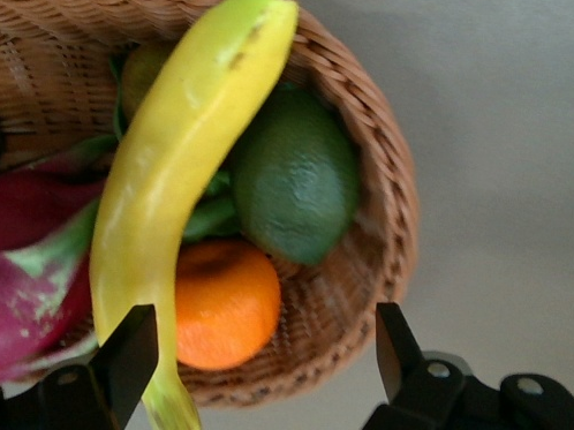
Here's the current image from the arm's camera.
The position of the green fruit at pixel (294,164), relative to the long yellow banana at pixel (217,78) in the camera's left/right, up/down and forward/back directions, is 2.8 centimetres to the right, 3.1 centimetres down and 3.6 centimetres forward.
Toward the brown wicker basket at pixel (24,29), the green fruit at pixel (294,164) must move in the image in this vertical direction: up.
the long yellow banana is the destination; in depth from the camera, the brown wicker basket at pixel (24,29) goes closer
